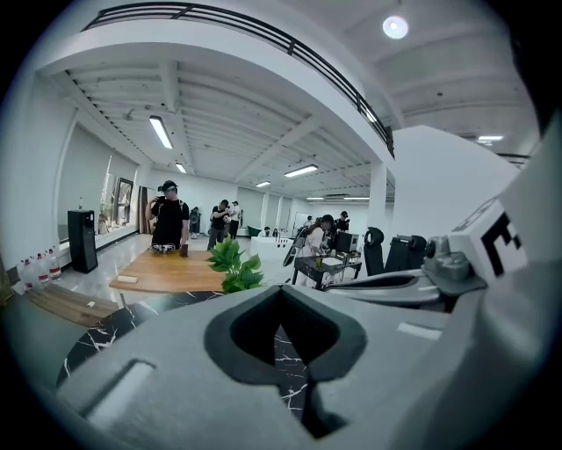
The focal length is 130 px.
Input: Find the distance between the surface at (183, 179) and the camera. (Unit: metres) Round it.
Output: 4.4 m
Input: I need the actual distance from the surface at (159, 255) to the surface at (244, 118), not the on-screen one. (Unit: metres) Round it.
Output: 2.3 m
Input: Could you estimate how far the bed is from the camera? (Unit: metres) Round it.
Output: not found
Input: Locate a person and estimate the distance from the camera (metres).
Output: (167, 221), 1.5 m
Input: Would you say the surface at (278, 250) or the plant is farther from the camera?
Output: the surface at (278, 250)
